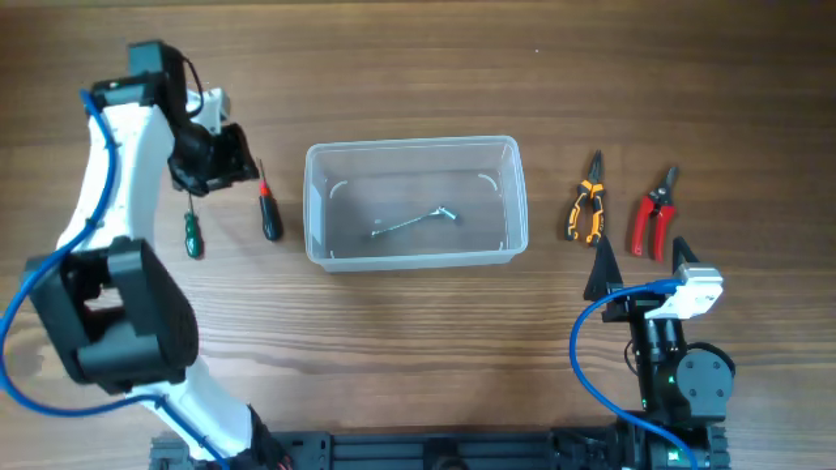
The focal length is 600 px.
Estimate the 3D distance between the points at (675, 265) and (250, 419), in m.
0.552
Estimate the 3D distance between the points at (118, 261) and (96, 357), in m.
0.088
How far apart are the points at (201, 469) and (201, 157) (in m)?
0.359
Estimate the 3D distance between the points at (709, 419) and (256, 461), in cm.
48.6
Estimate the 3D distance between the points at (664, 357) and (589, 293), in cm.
10.9
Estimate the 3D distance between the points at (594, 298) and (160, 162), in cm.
49.7
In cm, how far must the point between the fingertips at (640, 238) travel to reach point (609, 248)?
5.7
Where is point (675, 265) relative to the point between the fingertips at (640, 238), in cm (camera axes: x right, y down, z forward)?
4.7, 3.5, 0.8
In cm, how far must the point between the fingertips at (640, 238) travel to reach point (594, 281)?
8.1
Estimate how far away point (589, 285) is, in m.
0.732
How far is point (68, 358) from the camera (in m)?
0.468
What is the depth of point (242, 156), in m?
0.749
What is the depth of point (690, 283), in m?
0.723
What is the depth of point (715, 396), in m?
0.582
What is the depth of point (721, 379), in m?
0.587
